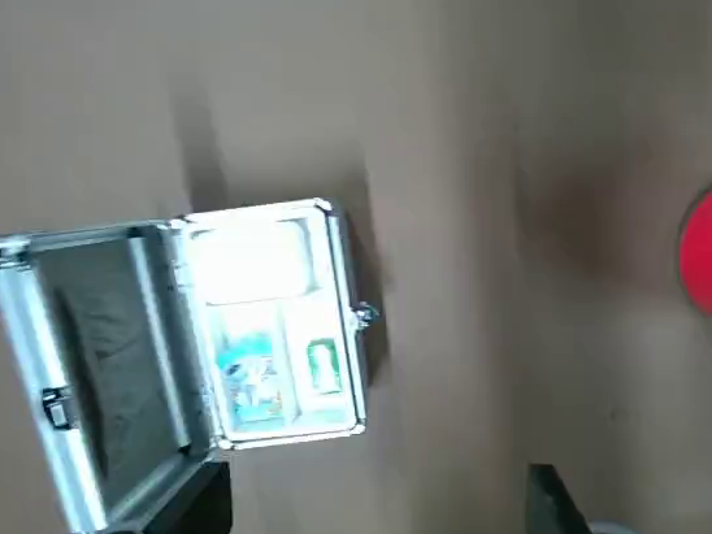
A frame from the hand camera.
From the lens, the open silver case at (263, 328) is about 21 in away.
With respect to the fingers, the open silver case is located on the left.
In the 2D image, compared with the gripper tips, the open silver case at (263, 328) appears higher.
